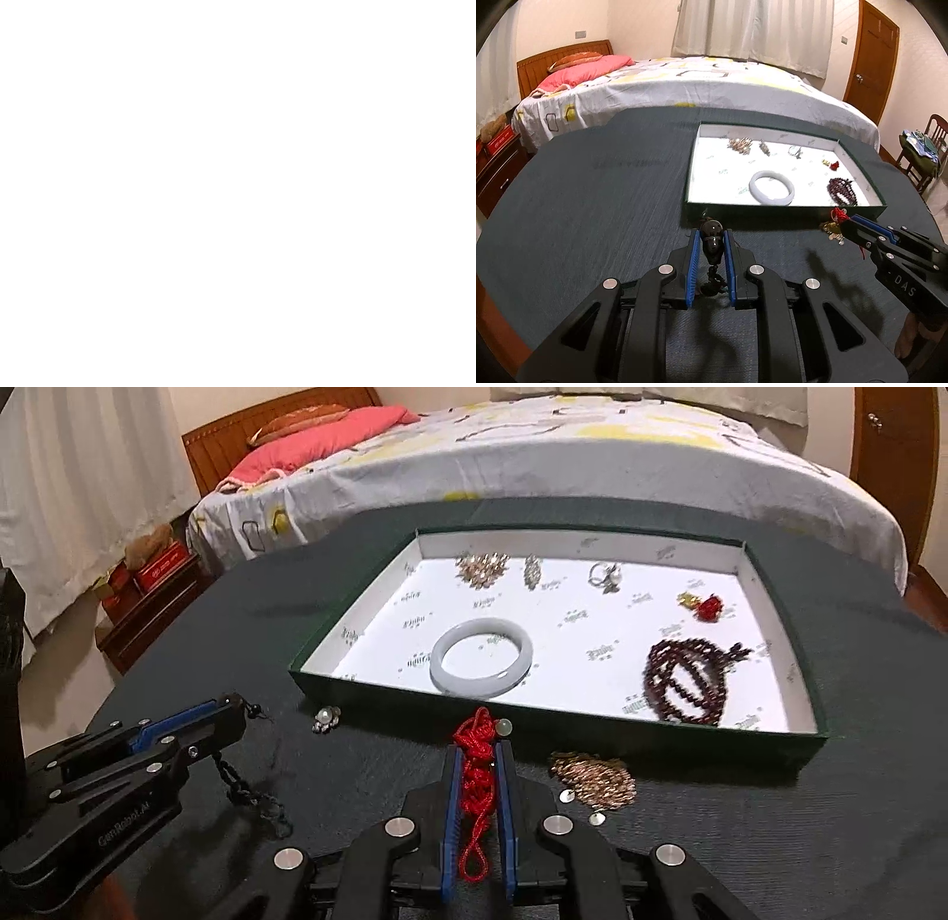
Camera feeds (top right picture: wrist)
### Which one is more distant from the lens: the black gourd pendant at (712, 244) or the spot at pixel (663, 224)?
That's the spot at pixel (663, 224).

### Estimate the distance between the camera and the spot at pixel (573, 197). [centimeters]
I'd estimate 22.3 centimetres.

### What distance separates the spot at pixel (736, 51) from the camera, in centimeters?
Depth: 142.9 centimetres.

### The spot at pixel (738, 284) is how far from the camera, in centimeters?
Close to 7.2 centimetres.

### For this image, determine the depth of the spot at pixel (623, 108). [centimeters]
57.7 centimetres or so.

